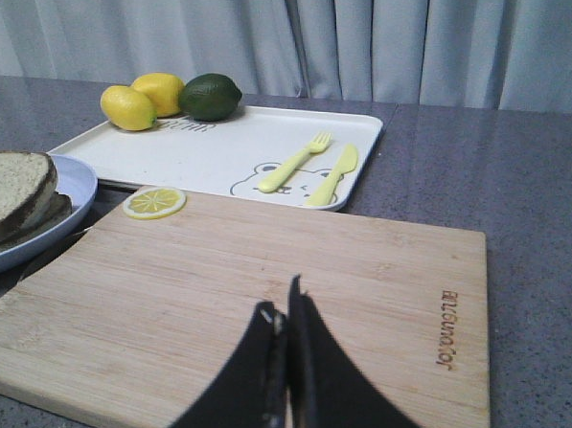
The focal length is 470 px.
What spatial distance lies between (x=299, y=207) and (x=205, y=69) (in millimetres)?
474

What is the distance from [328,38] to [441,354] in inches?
21.69

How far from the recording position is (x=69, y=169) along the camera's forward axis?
1.664ft

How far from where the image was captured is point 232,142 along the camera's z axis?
606mm

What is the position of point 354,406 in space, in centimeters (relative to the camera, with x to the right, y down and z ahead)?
(1.0, 2.8, 7.1)

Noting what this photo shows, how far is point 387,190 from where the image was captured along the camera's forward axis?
0.49 meters

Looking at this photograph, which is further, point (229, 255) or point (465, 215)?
point (465, 215)

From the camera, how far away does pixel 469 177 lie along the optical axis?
0.51 metres

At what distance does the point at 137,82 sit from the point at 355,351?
533 millimetres

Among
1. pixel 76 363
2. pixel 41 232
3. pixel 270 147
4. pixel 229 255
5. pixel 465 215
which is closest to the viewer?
pixel 76 363

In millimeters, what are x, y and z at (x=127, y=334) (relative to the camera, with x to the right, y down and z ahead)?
(-102, 78, 305)

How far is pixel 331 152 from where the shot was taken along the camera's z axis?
56.8 centimetres

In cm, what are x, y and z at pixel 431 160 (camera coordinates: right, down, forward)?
(16.8, -6.2, 54.8)

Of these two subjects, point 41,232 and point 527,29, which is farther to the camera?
point 527,29

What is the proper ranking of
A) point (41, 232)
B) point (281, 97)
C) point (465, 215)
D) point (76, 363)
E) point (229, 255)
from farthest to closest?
1. point (281, 97)
2. point (465, 215)
3. point (41, 232)
4. point (229, 255)
5. point (76, 363)

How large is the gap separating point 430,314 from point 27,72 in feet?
3.12

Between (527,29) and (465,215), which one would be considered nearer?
(465,215)

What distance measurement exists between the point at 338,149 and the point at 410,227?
20.0 centimetres

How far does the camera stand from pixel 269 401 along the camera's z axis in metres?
0.07

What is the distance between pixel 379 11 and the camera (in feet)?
2.19

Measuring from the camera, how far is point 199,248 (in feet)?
1.26

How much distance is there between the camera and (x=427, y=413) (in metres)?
0.25

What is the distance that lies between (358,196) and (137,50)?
0.56 meters
